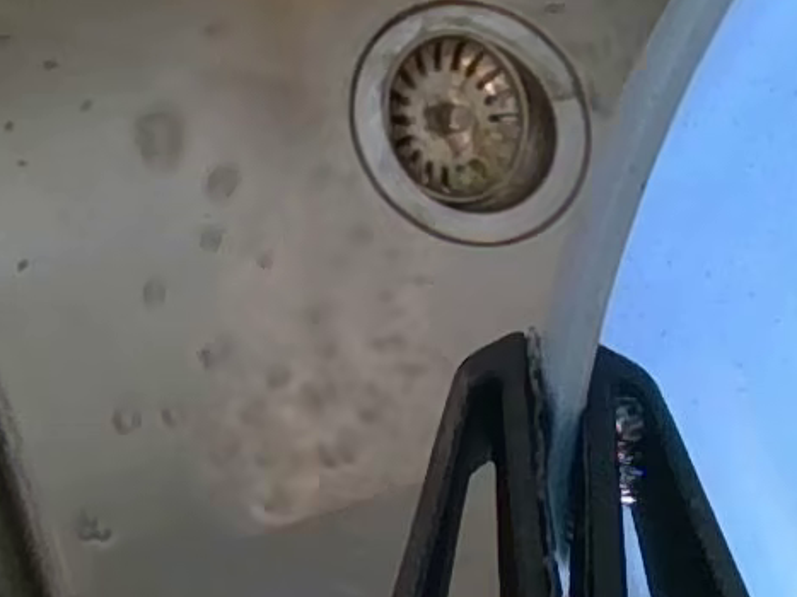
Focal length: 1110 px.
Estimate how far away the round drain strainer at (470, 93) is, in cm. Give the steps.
Physical size ~ 11.3 cm
Endpoints: (470, 4), (470, 243)
Size in the image = 243 - 4 = 239 px
Distance from the camera = focal length * physical size / size in the image = 1110 * 11.3 / 239 = 52.5 cm
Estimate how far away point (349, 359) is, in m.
0.487
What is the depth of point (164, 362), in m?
0.461
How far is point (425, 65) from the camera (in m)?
0.512
